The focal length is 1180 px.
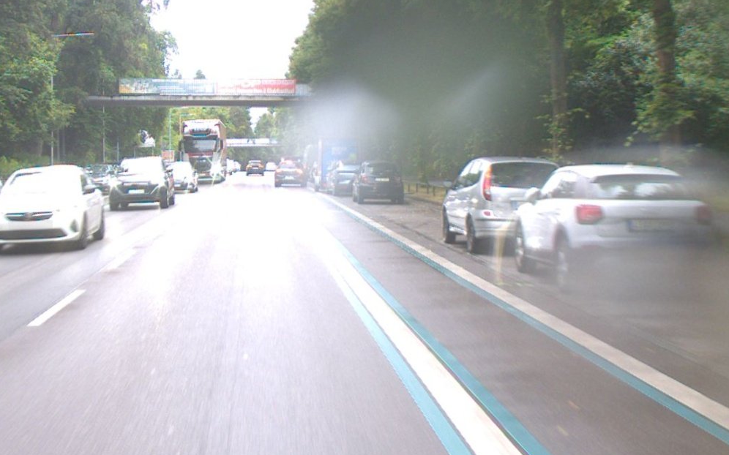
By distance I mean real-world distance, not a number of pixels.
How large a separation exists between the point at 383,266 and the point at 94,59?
53.7 meters

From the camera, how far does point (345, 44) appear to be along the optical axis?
5286cm

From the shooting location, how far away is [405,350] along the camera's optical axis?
32.4 feet

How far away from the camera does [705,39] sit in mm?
37131

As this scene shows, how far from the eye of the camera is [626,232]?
46.1ft

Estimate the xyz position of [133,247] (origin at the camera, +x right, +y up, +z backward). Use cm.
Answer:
(-409, -34, -2072)

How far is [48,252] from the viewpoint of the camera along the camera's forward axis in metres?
21.0

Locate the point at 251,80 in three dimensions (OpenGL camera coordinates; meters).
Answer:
(-7.08, 8.75, -73.49)

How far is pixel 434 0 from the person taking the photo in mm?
36836

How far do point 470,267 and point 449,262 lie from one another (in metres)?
0.74

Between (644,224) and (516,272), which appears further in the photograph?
(516,272)

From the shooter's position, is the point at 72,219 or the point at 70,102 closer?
the point at 72,219

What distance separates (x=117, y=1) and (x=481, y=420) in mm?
66055

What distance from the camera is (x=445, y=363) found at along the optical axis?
365 inches

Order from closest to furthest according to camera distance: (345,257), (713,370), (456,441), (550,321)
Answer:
(456,441) < (713,370) < (550,321) < (345,257)

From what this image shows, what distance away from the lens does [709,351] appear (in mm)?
10046

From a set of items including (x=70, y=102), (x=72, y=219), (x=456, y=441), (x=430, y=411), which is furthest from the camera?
(x=70, y=102)

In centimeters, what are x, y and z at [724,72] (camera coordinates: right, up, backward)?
(1043, 433, -3491)

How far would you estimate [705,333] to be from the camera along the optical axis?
11264mm

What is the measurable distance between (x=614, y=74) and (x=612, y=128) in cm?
817

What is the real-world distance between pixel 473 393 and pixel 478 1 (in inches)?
943

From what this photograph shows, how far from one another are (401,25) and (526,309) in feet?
102

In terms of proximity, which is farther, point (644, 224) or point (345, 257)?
point (345, 257)
